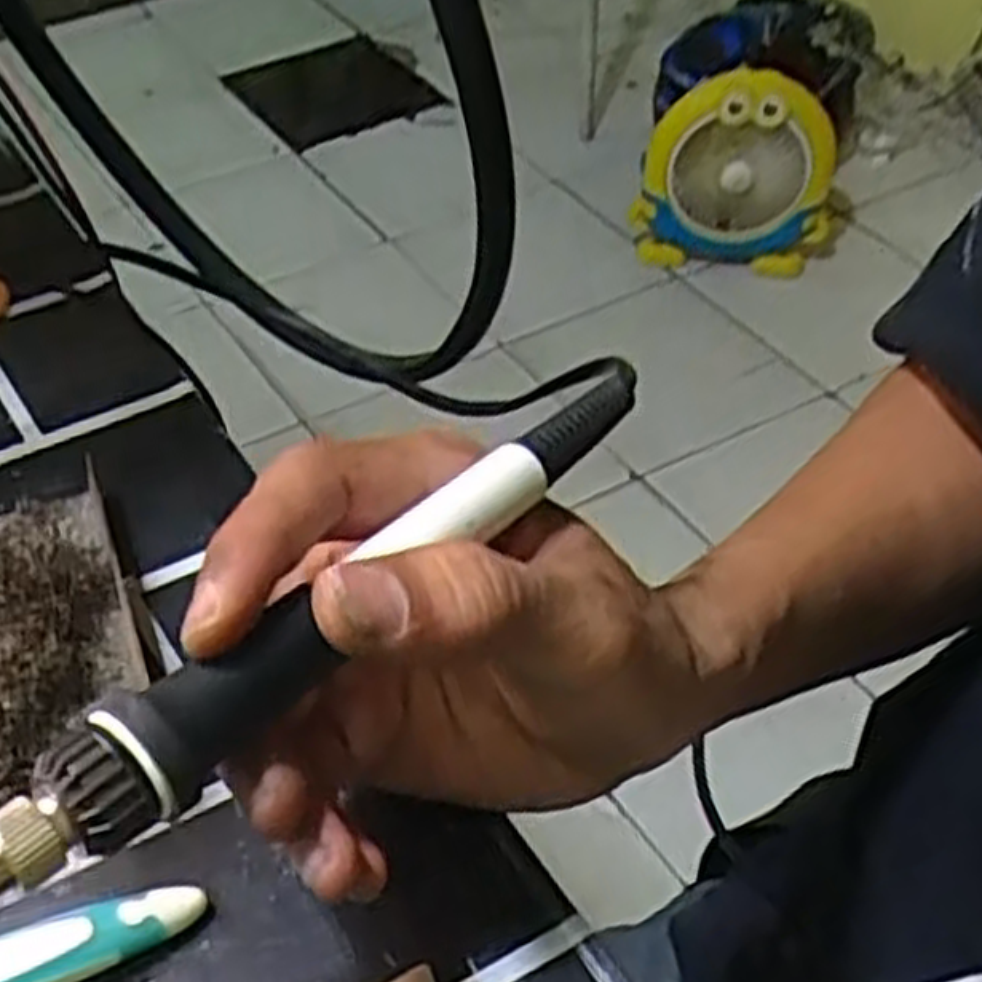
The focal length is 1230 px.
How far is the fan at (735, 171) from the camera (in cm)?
171.5
